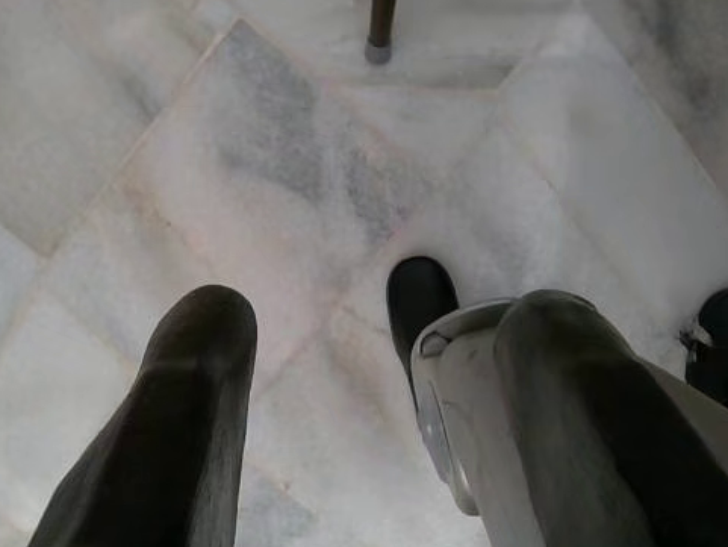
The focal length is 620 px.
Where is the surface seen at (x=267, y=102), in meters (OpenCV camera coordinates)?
(-0.101, -0.175, 0.631)

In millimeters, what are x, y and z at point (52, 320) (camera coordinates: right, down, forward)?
(-346, 52, 656)

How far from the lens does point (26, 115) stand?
64.4cm

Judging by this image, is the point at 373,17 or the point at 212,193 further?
the point at 212,193

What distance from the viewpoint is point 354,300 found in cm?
64.0

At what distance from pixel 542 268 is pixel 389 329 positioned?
6.57 inches

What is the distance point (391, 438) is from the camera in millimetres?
642

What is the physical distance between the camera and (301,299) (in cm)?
64.3

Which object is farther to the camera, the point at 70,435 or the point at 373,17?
the point at 70,435

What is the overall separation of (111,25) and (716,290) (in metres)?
0.674

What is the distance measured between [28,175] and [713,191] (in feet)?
2.328

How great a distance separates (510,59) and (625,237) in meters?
0.211

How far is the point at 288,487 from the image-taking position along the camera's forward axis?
2.137 ft

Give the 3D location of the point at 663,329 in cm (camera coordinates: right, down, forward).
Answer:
(30.2, 5.7, 63.2)

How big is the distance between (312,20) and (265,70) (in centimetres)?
6.8

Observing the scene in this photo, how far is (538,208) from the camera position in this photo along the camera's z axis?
2.065ft

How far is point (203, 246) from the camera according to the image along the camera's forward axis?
644mm

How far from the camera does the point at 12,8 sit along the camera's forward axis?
638mm

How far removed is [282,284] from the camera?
0.643 metres

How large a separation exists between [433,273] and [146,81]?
35.9cm
